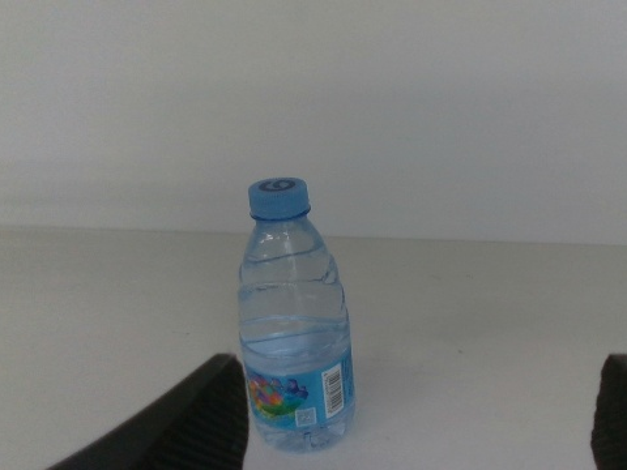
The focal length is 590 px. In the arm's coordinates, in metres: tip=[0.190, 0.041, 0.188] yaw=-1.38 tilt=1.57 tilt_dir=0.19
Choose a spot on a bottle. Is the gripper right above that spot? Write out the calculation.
Bottle: pixel (291, 294)
Spot straight below the gripper: below the image
Offset right in the image: about -0.062 m
Offset up in the image: about 0.189 m
Image right, in the arm's axes = (cos(yaw), sin(yaw)) = (cos(-1.38), sin(-1.38)) = (0.190, -0.982)
Image up, in the arm's axes = (-sin(yaw), cos(yaw)) = (0.982, 0.190)
Move = offset right * image right + offset up * image up = -0.062 * (0.190, -0.982) + 0.189 * (0.982, 0.190) = (0.174, 0.097) m
Target = tip + move = (0.190, 0.041) + (0.174, 0.097) = (0.364, 0.138) m
Distance to move = sqrt(0.174^2 + 0.097^2) = 0.199 m
Lined up (within 0.02 m)? 0.199 >= 0.02, so no
